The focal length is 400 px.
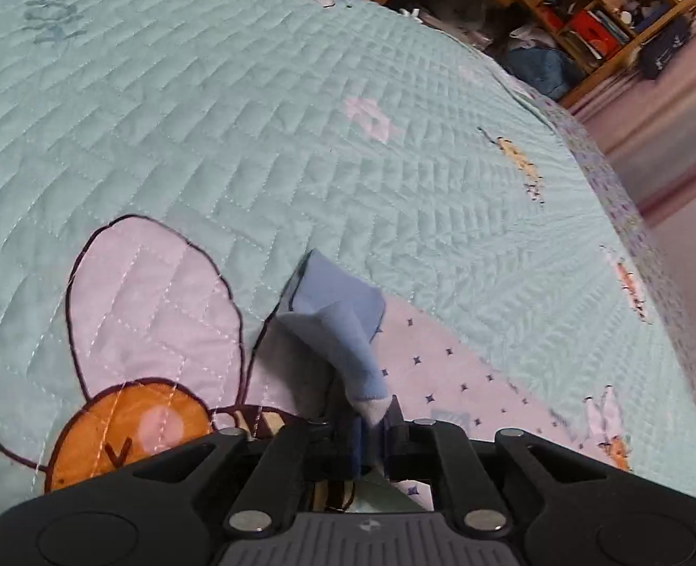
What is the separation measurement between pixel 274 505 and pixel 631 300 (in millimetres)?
614

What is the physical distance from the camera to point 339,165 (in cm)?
22.3

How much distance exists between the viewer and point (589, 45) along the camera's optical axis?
146.1cm

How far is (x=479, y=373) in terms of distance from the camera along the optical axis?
0.197m

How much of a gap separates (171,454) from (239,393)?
5.1 centimetres

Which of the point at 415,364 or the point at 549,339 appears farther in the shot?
the point at 549,339

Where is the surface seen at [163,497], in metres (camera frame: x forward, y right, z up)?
(0.060, -0.034, -0.038)

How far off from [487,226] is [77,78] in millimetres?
288

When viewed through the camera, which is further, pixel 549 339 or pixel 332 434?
pixel 549 339

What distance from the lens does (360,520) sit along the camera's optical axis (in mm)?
58

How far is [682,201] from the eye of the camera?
1596 mm

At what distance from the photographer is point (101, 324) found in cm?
11.1

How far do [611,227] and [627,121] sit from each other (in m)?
1.604

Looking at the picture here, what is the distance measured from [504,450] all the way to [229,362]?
0.093 metres

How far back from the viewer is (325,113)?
244 millimetres

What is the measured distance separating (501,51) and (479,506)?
2.218 meters

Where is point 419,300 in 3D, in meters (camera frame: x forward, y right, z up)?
(0.203, 0.037, -0.009)

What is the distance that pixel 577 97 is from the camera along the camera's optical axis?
66.25 inches

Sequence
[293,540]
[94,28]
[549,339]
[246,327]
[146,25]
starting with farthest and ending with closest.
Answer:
[549,339]
[146,25]
[94,28]
[246,327]
[293,540]

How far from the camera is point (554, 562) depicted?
0.141ft

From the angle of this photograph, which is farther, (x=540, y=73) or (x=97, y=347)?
(x=540, y=73)

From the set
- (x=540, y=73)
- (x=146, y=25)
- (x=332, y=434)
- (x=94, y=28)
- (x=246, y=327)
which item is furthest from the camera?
(x=540, y=73)

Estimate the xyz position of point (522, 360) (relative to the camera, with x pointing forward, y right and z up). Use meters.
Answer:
(0.232, 0.110, -0.048)
